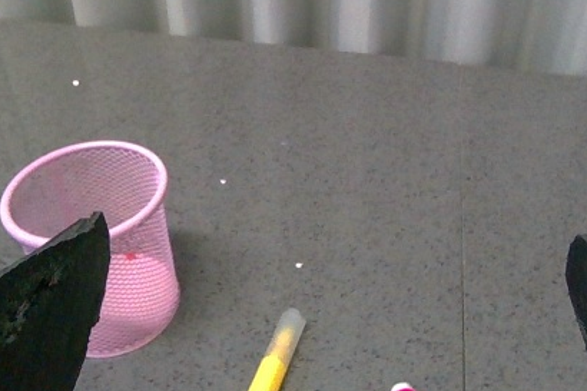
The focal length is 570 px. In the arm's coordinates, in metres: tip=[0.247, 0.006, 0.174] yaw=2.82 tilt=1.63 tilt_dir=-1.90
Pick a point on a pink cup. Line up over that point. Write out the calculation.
Pink cup: at (116, 178)
Going straight down, the gripper lands: below the picture
Gap right in the picture ≈ -0.122 m
Gap up in the picture ≈ 0.217 m
Picture right, in the arm's axes = (cos(yaw), sin(yaw)) = (cos(2.82), sin(2.82)) = (-0.949, 0.316)
Picture up, in the arm's axes = (-sin(yaw), cos(yaw)) = (-0.316, -0.949)
Move = gap right · picture right + gap up · picture up = -0.122 · (-0.949, 0.316) + 0.217 · (-0.316, -0.949) = (0.047, -0.244) m
New position = tip + move = (0.247, 0.006) + (0.047, -0.244) = (0.294, -0.238) m
Distance to move = √(0.047² + (-0.244)²) = 0.248 m
Lined up already (within 0.02 m)? 0.248 ≥ 0.02, so no
